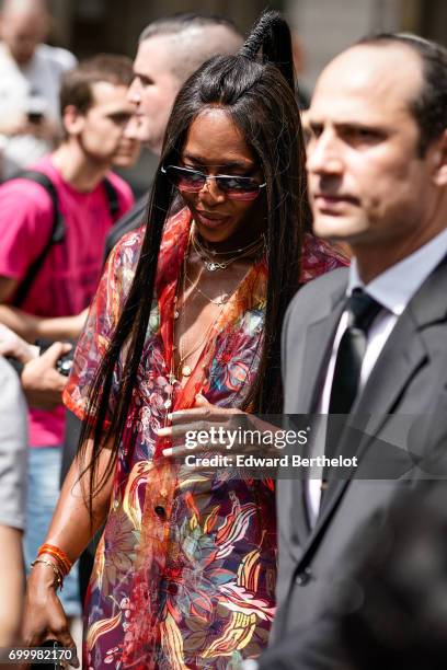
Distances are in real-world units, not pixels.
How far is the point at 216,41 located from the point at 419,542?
444cm

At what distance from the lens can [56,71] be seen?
1110 cm

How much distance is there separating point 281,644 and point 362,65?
953 mm

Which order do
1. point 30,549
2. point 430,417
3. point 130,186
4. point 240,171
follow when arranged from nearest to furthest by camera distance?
1. point 430,417
2. point 240,171
3. point 30,549
4. point 130,186

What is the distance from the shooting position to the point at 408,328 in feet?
9.91

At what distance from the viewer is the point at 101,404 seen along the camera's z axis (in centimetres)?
434

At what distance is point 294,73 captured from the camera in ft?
14.6

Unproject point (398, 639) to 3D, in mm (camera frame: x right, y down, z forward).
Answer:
(211, 369, 2236)

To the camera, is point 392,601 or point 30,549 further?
point 30,549

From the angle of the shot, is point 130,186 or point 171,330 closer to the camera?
point 171,330

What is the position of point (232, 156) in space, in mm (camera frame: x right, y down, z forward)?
(20, -391, 4044)

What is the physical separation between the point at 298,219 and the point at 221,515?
2.25 feet

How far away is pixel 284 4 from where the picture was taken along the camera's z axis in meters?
26.1

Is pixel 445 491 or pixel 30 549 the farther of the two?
pixel 30 549

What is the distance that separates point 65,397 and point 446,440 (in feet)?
6.01

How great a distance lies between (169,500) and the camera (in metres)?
4.13

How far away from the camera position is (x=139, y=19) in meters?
27.8

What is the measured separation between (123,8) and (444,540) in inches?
1035

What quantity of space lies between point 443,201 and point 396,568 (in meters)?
0.97

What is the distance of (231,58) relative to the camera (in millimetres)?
4276

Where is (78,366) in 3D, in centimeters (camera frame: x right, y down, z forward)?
(-36, 8, 455)

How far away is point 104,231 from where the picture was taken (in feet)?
24.6

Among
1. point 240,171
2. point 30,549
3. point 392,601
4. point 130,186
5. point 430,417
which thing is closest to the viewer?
point 392,601
